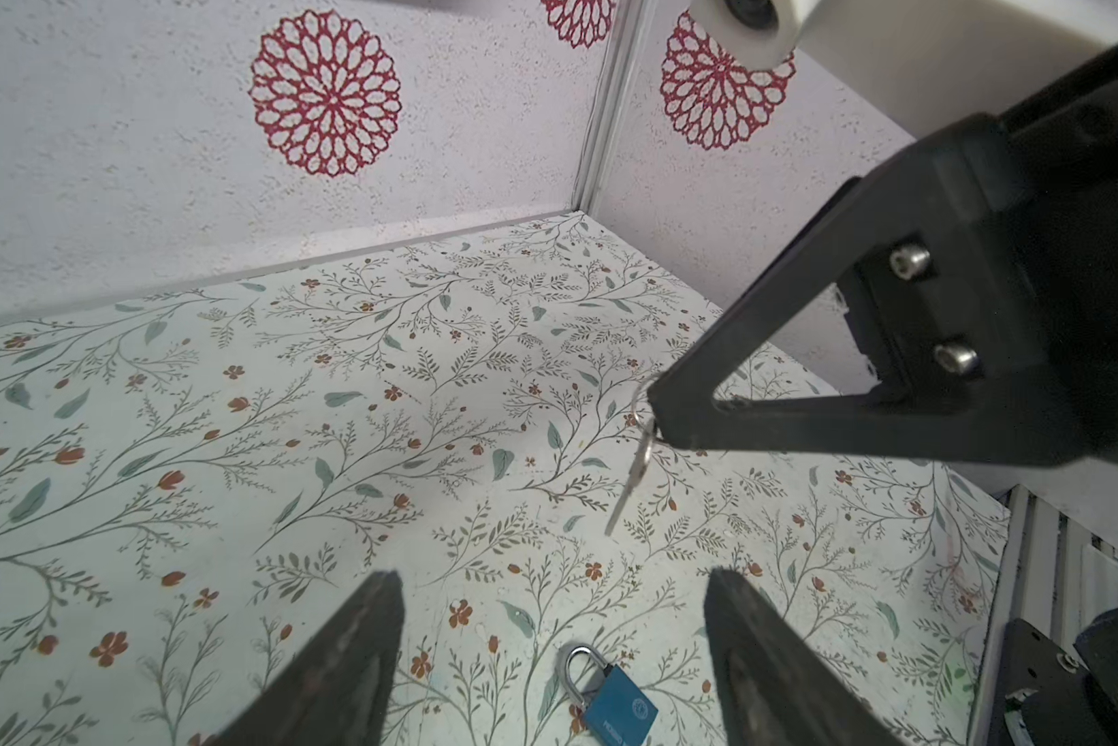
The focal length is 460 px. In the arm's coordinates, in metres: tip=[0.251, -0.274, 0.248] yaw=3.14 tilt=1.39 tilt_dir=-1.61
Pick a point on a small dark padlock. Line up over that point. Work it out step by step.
Small dark padlock: at (617, 707)
Spot straight below the gripper: below the picture
Error right in the picture ≈ 0.094 m
Error up in the picture ≈ 0.049 m
Picture right, in the arm's axes = (cos(yaw), sin(yaw)) = (cos(3.14), sin(3.14)) = (-1.000, 0.002)
Picture up, in the arm's axes = (-sin(yaw), cos(yaw)) = (-0.002, -1.000)
Move = error right * picture right + error up * picture up = 0.094 * (-1.000, 0.002) + 0.049 * (-0.002, -1.000) = (-0.094, -0.049) m
Target = tip + move = (0.251, -0.274) + (-0.094, -0.049) = (0.157, -0.323) m
Distance to move = sqrt((-0.094)^2 + (-0.049)^2) = 0.106 m
Already lined up (within 0.02 m)? 0.106 >= 0.02, so no
